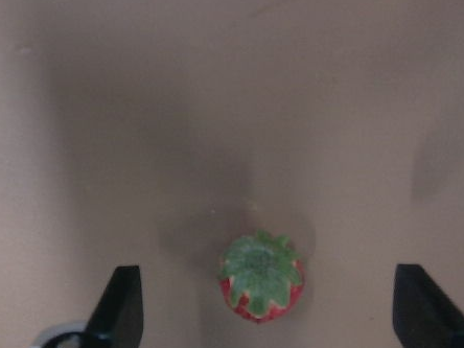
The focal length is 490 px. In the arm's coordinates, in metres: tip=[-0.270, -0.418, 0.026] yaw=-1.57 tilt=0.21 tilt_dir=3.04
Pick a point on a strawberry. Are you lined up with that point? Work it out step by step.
Strawberry: at (261, 275)
Where the gripper would land: (266, 264)
Offset right in the picture: about -0.001 m
Offset up in the picture: about -0.002 m
Picture right, in the arm's axes = (cos(yaw), sin(yaw)) = (cos(-1.57), sin(-1.57)) = (0.001, -1.000)
Picture up, in the arm's axes = (-sin(yaw), cos(yaw)) = (1.000, 0.001)
Move = offset right * picture right + offset up * picture up = -0.001 * (0.001, -1.000) + (-0.002) * (1.000, 0.001) = (-0.002, 0.001) m
Goal = tip + move = (-0.270, -0.418) + (-0.002, 0.001) = (-0.272, -0.417) m
Distance to move = sqrt((-0.002)^2 + 0.001^2) = 0.002 m
Lined up (within 0.02 m)? 0.002 < 0.02, so yes
